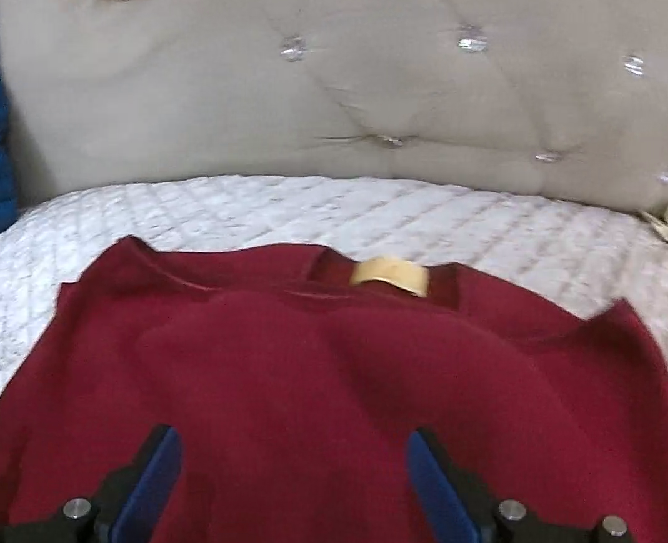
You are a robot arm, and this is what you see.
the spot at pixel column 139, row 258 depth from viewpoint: 214 mm
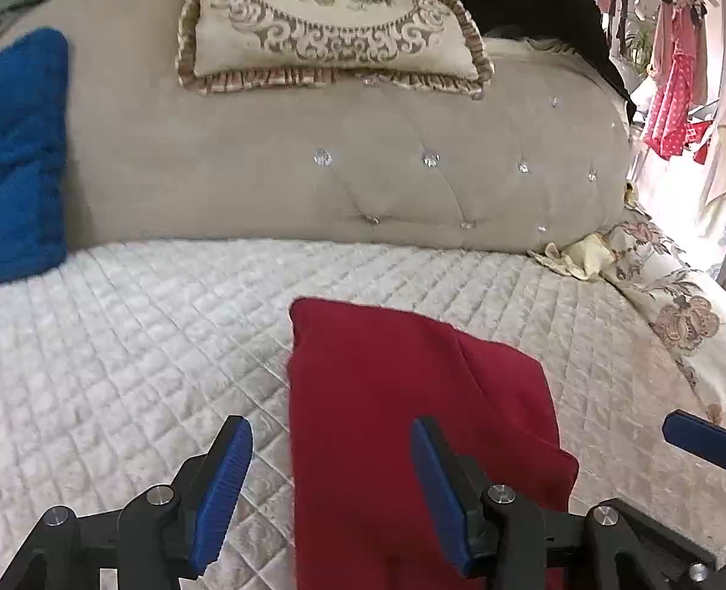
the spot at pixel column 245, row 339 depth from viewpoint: 364 mm
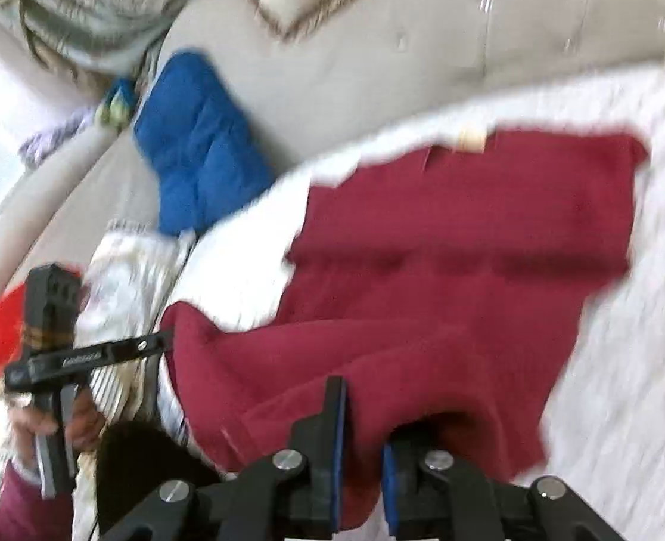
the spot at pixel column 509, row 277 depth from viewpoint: 238 mm
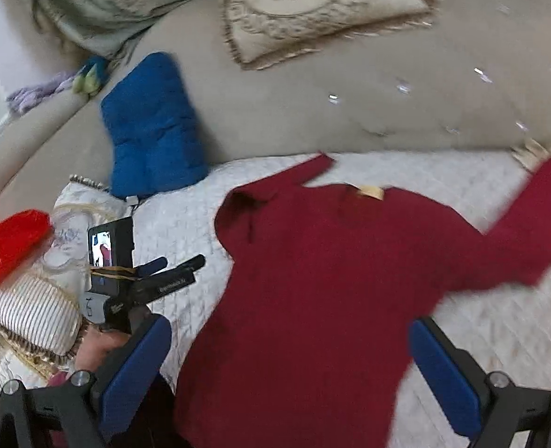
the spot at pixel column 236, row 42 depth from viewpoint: 570 mm
